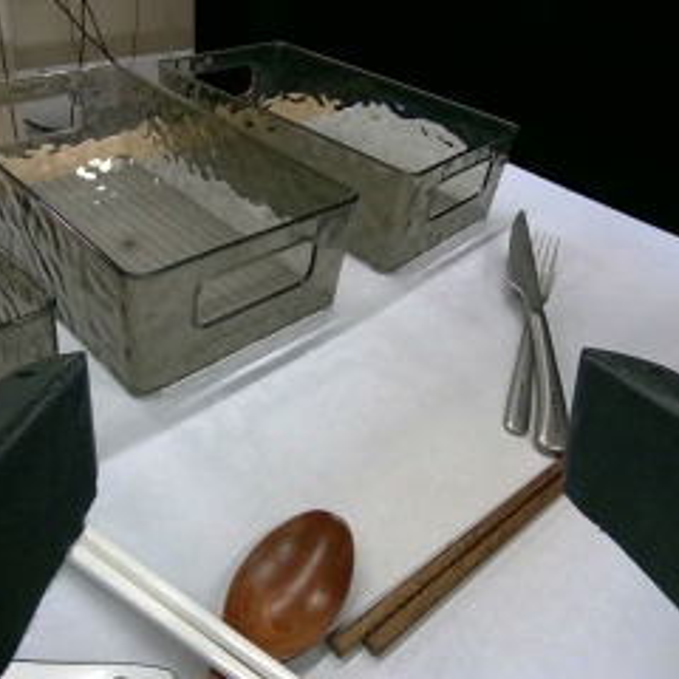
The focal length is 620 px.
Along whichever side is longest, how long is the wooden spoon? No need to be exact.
The real-world length of the wooden spoon comes to approximately 6cm.
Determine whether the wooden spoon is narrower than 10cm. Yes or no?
yes
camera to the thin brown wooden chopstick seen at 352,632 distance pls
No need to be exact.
From the lens, the thin brown wooden chopstick seen at 352,632 is about 23cm away.
